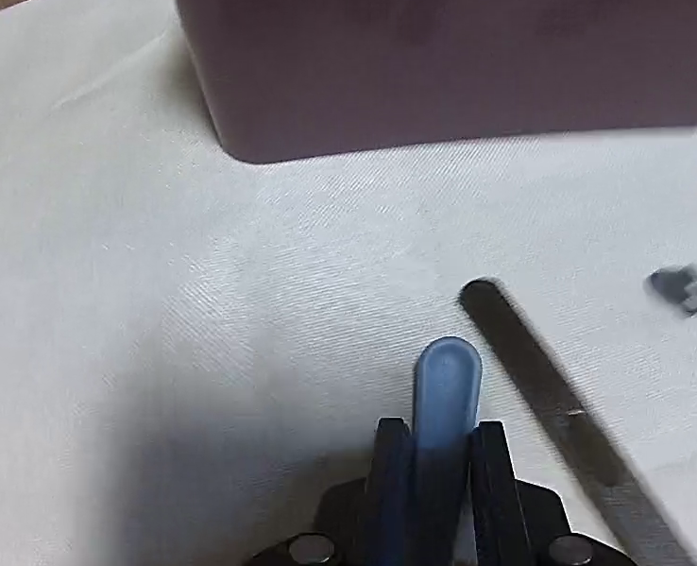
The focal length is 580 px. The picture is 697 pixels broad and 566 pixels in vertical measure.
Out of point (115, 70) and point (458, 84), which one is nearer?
point (458, 84)

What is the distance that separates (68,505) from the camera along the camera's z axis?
12.6 centimetres

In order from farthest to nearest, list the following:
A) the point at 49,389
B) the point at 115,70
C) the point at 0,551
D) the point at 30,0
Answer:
the point at 30,0 → the point at 115,70 → the point at 49,389 → the point at 0,551

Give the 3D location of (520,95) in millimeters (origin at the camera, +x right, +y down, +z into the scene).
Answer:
(50, -56, 160)

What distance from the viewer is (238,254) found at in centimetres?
16.0

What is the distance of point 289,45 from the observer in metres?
0.140

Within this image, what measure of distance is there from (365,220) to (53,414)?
0.102 m

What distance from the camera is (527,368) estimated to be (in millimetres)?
134

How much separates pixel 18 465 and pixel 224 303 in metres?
0.073

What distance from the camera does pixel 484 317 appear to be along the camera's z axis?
5.61 inches

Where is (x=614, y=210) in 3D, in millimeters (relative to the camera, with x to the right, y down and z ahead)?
(79, -22, 160)

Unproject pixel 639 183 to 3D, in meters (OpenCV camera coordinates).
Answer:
(0.091, -0.032, 0.165)

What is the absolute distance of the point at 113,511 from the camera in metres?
0.125

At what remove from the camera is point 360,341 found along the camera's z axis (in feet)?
0.472

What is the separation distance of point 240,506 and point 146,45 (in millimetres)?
185

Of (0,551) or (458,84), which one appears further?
(458,84)

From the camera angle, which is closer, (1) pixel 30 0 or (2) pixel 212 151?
(2) pixel 212 151

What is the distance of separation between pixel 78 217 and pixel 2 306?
0.123 ft

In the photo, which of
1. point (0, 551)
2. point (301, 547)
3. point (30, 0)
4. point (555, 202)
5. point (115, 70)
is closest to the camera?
point (301, 547)

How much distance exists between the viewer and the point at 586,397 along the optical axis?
5.16 inches

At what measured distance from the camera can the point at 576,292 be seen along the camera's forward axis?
0.147 m

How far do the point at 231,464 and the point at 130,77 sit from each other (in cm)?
15.5

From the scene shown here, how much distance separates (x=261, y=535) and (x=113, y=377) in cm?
5.7
